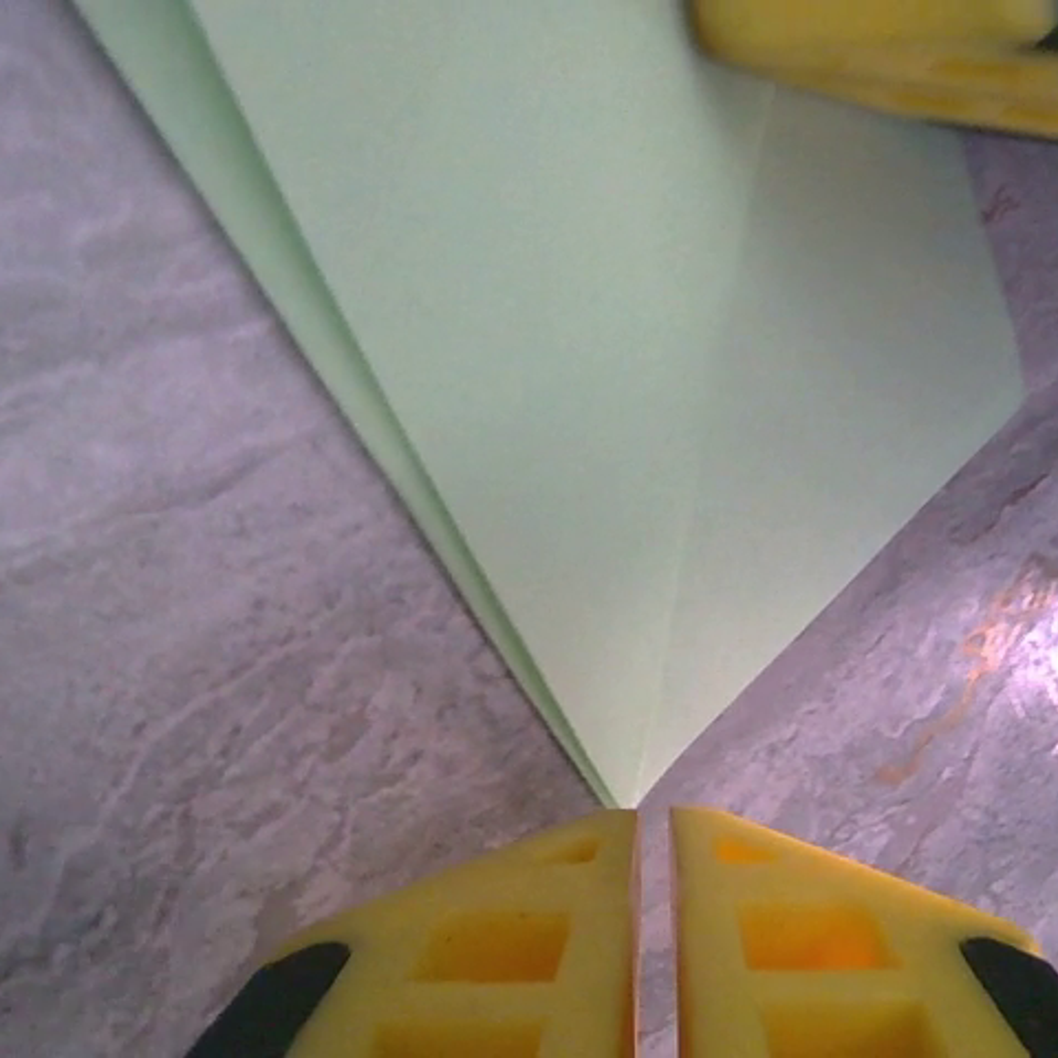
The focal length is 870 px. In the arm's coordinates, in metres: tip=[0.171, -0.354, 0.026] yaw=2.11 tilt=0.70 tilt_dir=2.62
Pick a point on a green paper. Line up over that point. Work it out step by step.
Green paper: pixel (150, 38)
Where the gripper would land: (588, 813)
Gap right in the picture ≈ -0.042 m
Gap up in the picture ≈ 0.076 m
Picture right, in the arm's axes = (cos(yaw), sin(yaw)) = (cos(2.11), sin(2.11)) = (-0.513, 0.858)
Picture up, in the arm's axes = (-sin(yaw), cos(yaw)) = (-0.858, -0.513)
Move = gap right × picture right + gap up × picture up = -0.042 × (-0.513, 0.858) + 0.076 × (-0.858, -0.513) = (-0.044, -0.075) m
Target = tip + move = (0.171, -0.354) + (-0.044, -0.075) = (0.127, -0.429) m
Distance to move = √((-0.044)² + (-0.075)²) = 0.087 m
Lined up before moving (within 0.02 m)? 0.087 ≥ 0.02, so no
